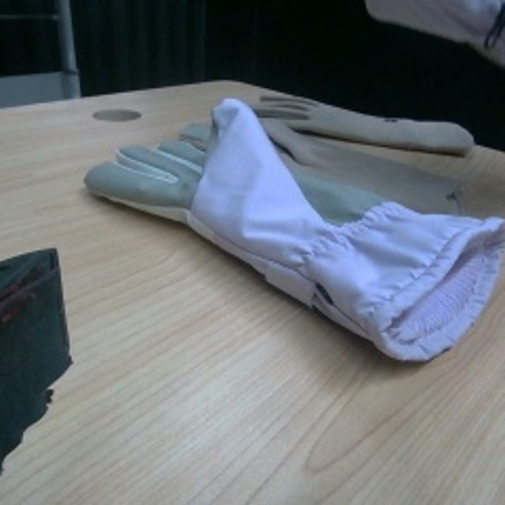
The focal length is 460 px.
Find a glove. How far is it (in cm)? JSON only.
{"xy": [396, 270], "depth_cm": 19.0}
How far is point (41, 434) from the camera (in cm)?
14.8
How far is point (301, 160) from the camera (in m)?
0.368
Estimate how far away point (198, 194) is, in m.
0.253
